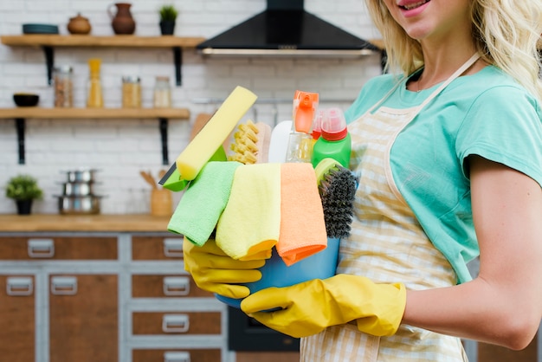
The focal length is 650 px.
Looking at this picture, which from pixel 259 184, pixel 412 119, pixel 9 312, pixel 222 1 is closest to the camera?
pixel 259 184

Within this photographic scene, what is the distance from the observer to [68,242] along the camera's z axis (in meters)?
3.28

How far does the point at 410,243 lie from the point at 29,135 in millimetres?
3449

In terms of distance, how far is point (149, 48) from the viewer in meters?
3.94

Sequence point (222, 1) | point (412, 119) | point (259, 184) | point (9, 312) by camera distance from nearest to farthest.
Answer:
point (259, 184) < point (412, 119) < point (9, 312) < point (222, 1)

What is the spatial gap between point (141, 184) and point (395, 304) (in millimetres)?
3242

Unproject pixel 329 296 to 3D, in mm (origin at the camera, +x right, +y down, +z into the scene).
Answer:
(79, 156, 884)

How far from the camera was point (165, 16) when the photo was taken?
149 inches

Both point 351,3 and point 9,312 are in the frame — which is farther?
point 351,3

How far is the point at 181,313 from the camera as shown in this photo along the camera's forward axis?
3289mm

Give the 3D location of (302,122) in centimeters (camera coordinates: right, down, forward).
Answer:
(5, -9, 103)

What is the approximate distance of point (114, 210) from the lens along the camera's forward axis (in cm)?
398

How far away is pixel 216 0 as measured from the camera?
3936 millimetres

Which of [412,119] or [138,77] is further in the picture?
[138,77]

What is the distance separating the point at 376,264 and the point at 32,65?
347 centimetres

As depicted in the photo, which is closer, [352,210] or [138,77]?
[352,210]

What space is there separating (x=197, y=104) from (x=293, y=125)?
301 centimetres

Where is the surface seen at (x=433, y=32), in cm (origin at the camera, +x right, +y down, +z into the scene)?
(25, -23, 101)

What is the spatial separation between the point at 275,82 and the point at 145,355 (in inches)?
68.7

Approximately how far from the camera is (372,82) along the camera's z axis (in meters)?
1.31

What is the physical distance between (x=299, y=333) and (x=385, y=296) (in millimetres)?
136

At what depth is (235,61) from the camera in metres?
3.96

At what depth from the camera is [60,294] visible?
10.8 feet
